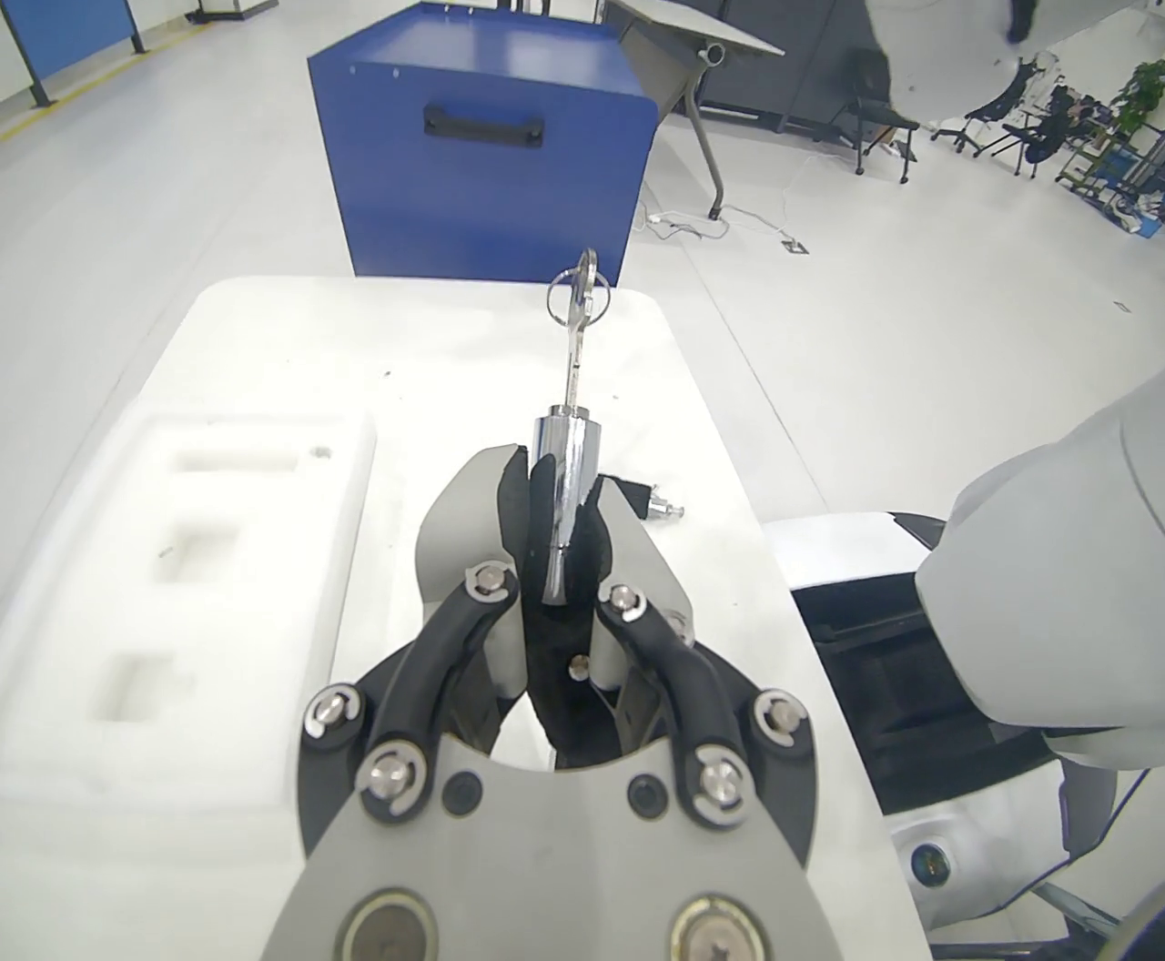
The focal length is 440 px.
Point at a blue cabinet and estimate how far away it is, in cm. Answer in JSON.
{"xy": [482, 155], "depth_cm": 52.6}
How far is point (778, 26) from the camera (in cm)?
285.8
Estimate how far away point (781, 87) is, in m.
3.246
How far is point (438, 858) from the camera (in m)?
0.051
